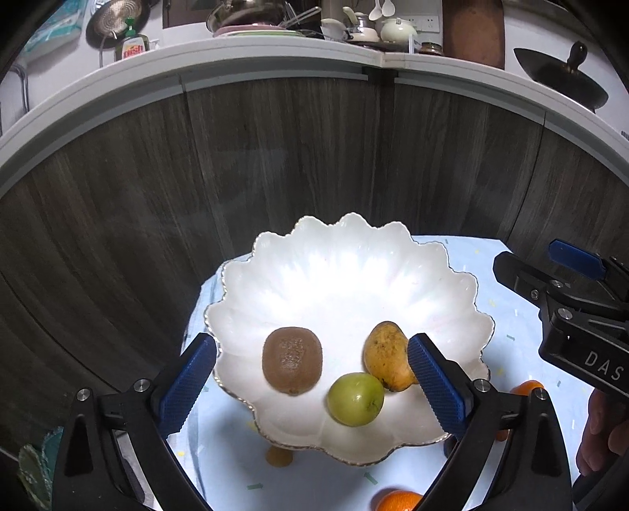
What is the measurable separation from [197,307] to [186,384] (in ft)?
0.791

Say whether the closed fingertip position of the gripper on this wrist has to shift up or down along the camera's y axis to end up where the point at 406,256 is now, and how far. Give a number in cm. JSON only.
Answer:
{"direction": "up", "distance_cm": 4.9}

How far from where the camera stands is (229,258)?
0.442 meters

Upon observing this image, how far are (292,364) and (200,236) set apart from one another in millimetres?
289

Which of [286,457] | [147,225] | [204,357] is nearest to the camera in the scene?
[204,357]

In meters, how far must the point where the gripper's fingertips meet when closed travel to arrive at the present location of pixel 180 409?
0.081

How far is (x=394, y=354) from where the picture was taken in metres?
0.190

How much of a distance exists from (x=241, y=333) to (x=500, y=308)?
0.349 m

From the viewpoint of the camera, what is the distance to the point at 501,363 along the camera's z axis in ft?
0.693

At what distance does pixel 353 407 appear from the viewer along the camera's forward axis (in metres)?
0.165

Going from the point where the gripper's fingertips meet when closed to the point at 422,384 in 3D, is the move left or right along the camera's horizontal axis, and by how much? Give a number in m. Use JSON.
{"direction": "right", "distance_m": 0.049}

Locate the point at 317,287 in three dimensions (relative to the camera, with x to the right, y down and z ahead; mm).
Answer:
(9, 25, 310)

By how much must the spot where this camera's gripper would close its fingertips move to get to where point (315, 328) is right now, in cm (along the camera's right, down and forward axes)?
(0.5, 3.6, 14.1)

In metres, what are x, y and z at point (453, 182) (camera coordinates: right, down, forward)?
(0.311, -0.187, 0.440)

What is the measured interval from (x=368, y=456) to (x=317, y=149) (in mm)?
486

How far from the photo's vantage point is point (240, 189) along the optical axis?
1.255ft

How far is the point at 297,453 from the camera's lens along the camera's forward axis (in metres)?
0.169

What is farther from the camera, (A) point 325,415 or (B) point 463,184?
(B) point 463,184

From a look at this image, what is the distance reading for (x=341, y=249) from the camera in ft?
1.042

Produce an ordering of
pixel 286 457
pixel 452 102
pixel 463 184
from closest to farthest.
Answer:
1. pixel 286 457
2. pixel 452 102
3. pixel 463 184

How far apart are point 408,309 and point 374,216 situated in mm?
459

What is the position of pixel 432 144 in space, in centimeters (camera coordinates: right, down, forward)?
(26.7, -26.9, 43.4)

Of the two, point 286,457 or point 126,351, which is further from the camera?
point 126,351

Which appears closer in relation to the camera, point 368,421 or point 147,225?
point 368,421

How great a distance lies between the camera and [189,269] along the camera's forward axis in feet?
1.289

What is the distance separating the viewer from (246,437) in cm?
17.8

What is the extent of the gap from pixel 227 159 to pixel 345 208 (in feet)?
1.134
